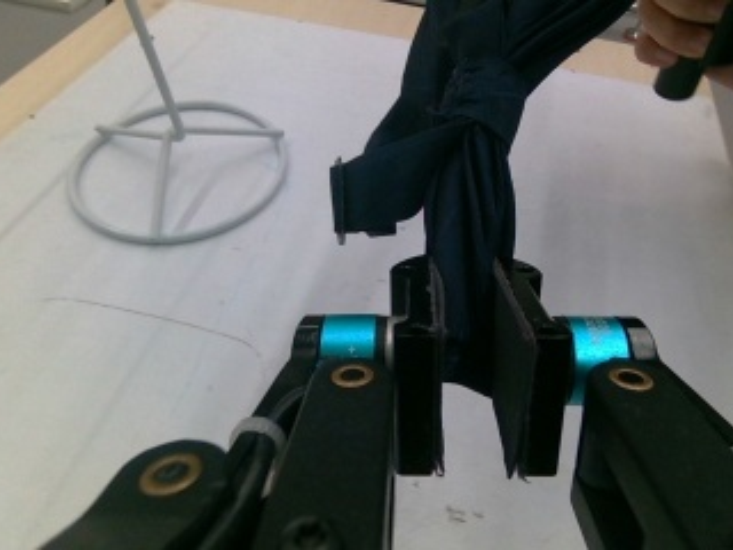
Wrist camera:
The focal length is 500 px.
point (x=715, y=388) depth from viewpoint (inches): 9.6
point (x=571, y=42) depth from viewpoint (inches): 3.9
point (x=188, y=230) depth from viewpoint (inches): 12.2
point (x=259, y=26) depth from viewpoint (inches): 18.0
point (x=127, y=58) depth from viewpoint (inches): 16.6
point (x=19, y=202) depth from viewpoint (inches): 12.8
